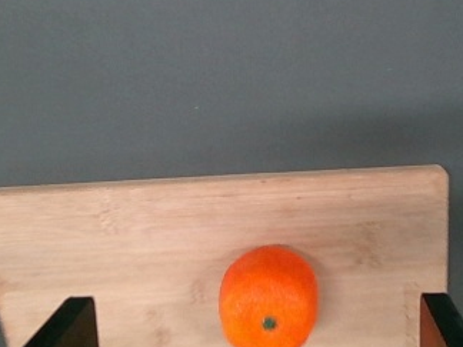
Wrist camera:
Q1. If the wooden board at pixel 150,244 must leave the photo by the nearest side, which way does it travel, left or right? Format: JSON
A1. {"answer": "left"}

Q2. To bring the wooden board at pixel 150,244 to the middle of the view, should the viewport pan right or left? Format: JSON
A2. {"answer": "left"}

